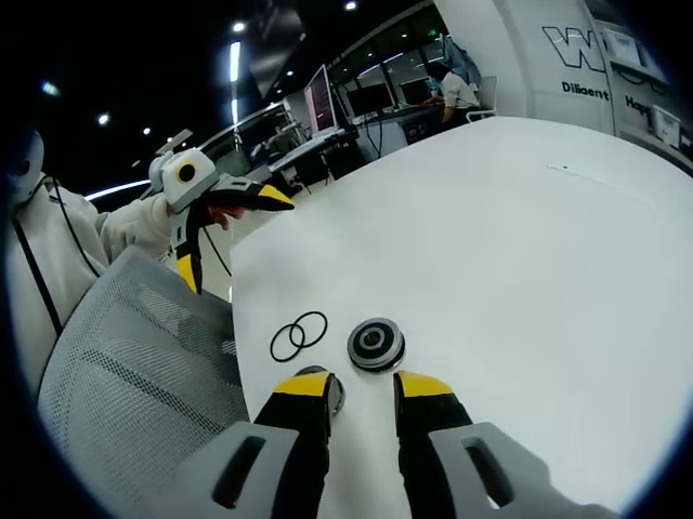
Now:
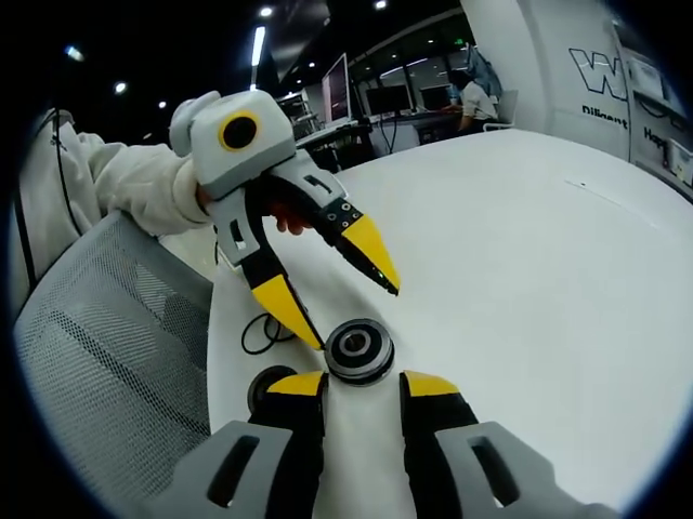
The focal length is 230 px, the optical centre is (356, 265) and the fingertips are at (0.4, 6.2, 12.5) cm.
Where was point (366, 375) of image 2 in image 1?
[383, 364]
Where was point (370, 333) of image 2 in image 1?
[384, 330]
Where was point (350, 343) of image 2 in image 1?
[368, 339]
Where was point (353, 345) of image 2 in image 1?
[370, 340]
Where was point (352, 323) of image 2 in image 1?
[368, 323]
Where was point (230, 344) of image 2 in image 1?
[259, 355]
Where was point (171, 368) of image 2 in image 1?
[207, 386]
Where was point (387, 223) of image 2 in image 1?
[382, 227]
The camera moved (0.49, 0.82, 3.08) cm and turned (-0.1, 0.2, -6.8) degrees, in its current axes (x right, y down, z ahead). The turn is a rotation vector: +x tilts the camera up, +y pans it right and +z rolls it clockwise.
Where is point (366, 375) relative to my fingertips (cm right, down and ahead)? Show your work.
Match in image 1: (383, 364)
Lens distortion: small
Corrected for the turn = (383, 364) rotated by (0.1, -0.2, 6.8) degrees = (370, 366)
Disparity in y = 366 - 375 = -9 px, too small to triangulate
Depth ≈ 11.9 cm
Right of the camera ≈ 0.6 cm
Down from the camera ≈ 6.2 cm
From the fingertips = (right, down, depth) - fingertips = (0.6, 6.2, 11.9) - (0.4, 6.2, 12.5) = (0.2, 0.0, -0.6) cm
Between the fingers? yes
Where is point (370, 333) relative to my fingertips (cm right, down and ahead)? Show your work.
Match in image 1: (384, 330)
Lens distortion: small
Corrected for the turn = (384, 330) rotated by (0.1, -0.2, 6.8) degrees = (375, 332)
Disparity in x = 375 - 370 = 5 px, too small to triangulate
Depth ≈ 13.4 cm
Right of the camera ≈ 0.9 cm
Down from the camera ≈ 4.1 cm
From the fingertips = (right, down, depth) - fingertips = (0.9, 4.1, 13.4) - (0.4, 6.2, 12.5) = (0.5, -2.1, 0.9) cm
Between the fingers? no
